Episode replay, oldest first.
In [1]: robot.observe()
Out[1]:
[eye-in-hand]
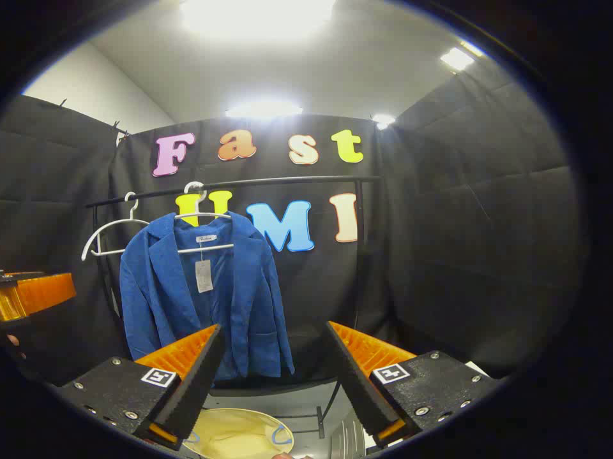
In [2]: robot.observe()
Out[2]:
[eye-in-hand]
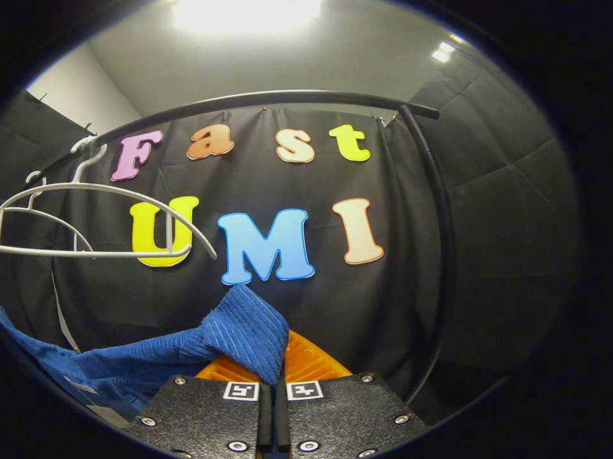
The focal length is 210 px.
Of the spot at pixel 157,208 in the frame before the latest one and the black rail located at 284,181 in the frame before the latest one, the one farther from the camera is the spot at pixel 157,208 in the frame before the latest one.
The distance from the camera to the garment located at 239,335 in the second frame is 9.8cm.
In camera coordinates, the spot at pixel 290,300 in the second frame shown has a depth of 66.0cm.
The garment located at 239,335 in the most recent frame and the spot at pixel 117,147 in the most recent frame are 119.4cm apart.
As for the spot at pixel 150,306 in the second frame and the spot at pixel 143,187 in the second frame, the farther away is the spot at pixel 143,187 in the second frame.
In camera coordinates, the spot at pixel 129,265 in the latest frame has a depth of 50.8cm.
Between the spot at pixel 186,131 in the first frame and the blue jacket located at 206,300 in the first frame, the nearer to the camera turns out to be the blue jacket located at 206,300 in the first frame.
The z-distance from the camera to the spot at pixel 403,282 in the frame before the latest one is 94.6cm.
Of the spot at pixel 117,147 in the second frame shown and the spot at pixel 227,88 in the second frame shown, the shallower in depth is the spot at pixel 117,147 in the second frame shown.
